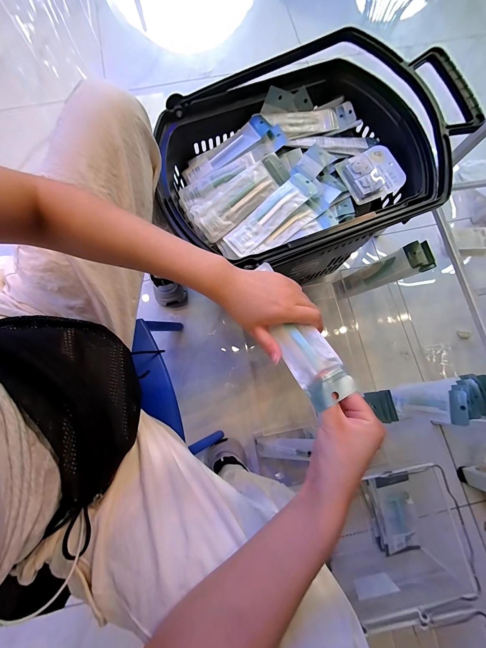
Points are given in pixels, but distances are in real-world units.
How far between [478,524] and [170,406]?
0.821m

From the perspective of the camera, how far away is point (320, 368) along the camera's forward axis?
28.2 centimetres

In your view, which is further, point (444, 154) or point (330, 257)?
point (330, 257)

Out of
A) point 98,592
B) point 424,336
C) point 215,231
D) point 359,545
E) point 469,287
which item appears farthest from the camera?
point 424,336

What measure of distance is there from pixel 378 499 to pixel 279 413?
0.952 feet

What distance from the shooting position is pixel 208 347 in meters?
0.750

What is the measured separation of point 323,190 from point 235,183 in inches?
6.68

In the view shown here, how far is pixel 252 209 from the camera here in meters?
0.493

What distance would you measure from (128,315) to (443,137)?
60.8 cm

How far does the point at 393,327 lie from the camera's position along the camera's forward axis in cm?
77.8

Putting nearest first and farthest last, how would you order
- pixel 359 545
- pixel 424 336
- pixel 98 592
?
pixel 98 592 < pixel 359 545 < pixel 424 336

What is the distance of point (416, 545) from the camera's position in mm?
616

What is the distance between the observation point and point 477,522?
0.667 meters

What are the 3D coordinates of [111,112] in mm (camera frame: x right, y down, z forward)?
(-175, -281, 353)

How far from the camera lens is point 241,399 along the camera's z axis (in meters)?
0.729

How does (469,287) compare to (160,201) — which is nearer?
(160,201)

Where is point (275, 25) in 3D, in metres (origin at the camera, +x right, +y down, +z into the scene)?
(0.167, -1.541, 1.373)

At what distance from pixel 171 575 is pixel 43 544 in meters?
0.156

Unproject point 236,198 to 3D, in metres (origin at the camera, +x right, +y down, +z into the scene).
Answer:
(-0.012, -0.231, 0.489)

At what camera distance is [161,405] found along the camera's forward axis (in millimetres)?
479

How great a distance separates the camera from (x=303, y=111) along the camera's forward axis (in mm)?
544

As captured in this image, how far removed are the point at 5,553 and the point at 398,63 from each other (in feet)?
2.814

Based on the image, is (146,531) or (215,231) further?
(215,231)
